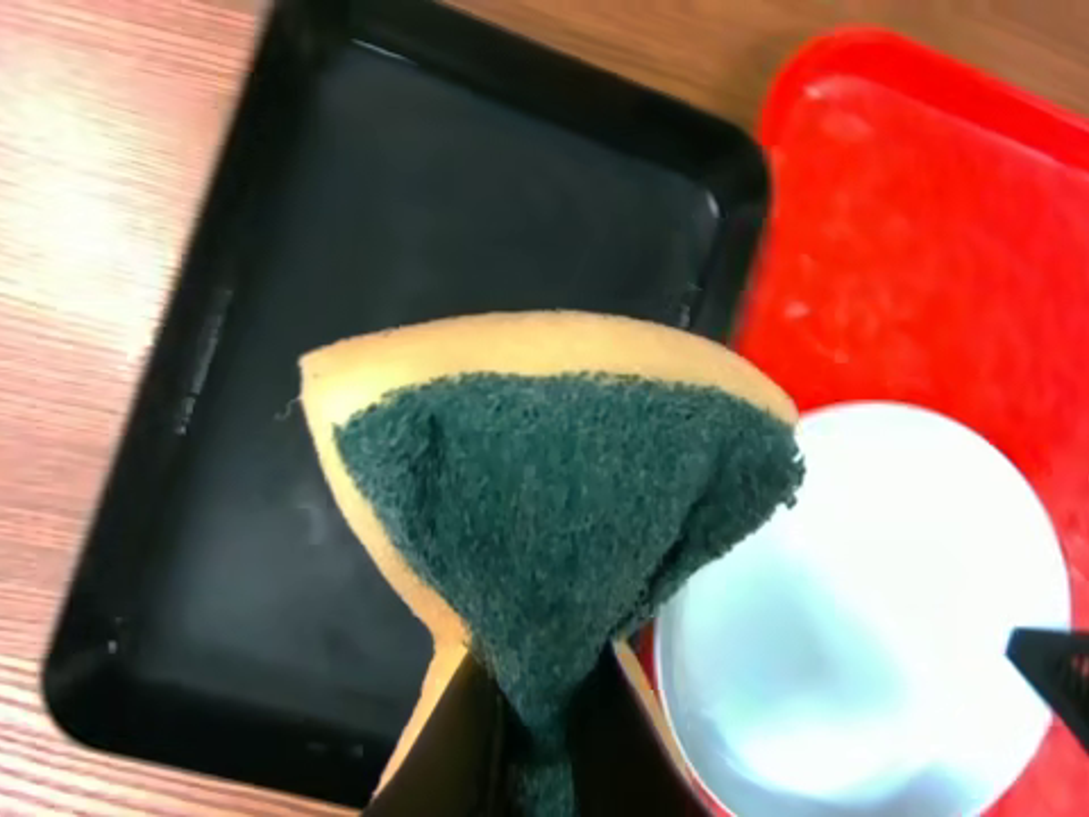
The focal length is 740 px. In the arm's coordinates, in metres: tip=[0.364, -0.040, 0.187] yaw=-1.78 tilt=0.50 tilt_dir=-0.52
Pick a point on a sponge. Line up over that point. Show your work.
Sponge: at (556, 489)
Spot straight below the gripper: (538, 670)
Error right in the image ≈ -0.001 m
Error up in the image ≈ 0.024 m
Image right, in the arm's axes = (cos(yaw), sin(yaw)) = (cos(-1.78), sin(-1.78)) = (-0.208, -0.978)
Image up, in the arm's axes = (-sin(yaw), cos(yaw)) = (0.978, -0.208)
Move = error right × image right + error up × image up = -0.001 × (-0.208, -0.978) + 0.024 × (0.978, -0.208) = (0.024, -0.004) m
Target = tip + move = (0.364, -0.040) + (0.024, -0.004) = (0.388, -0.044) m
Distance to move = √(0.024² + (-0.004)²) = 0.024 m
Lined up to begin with (within 0.02 m)? 0.024 ≥ 0.02, so no
